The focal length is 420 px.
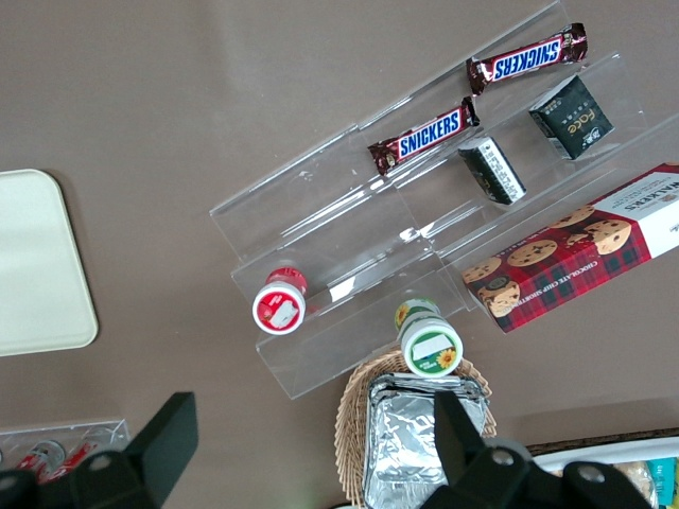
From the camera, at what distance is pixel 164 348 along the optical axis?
610 millimetres

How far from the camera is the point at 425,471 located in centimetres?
57.0

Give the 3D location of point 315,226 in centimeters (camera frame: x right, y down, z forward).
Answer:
(-4.1, -3.3, 56.4)

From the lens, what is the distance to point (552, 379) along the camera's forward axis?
0.63 meters

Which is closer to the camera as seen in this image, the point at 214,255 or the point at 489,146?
the point at 489,146

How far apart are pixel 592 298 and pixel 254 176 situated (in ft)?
1.63

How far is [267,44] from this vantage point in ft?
1.70

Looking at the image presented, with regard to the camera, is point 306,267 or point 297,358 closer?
point 297,358

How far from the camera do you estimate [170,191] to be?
553 mm

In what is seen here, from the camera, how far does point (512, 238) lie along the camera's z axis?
563mm

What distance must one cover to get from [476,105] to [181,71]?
0.37 metres

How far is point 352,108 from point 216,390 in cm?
44.6

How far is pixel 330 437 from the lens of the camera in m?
0.65

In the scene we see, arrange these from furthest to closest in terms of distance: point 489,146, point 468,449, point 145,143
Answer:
point 145,143
point 489,146
point 468,449

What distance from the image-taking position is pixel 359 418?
1.996 ft

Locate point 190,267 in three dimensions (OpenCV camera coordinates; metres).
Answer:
(-0.214, 0.023, 0.580)

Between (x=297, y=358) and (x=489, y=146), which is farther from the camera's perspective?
(x=297, y=358)

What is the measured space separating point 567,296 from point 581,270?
26mm

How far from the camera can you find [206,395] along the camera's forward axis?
63.6 centimetres

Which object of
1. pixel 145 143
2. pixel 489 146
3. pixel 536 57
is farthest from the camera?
pixel 145 143

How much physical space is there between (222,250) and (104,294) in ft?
0.58

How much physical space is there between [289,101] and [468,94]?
226 millimetres

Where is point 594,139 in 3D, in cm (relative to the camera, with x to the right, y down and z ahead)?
(24.8, -11.2, 42.4)
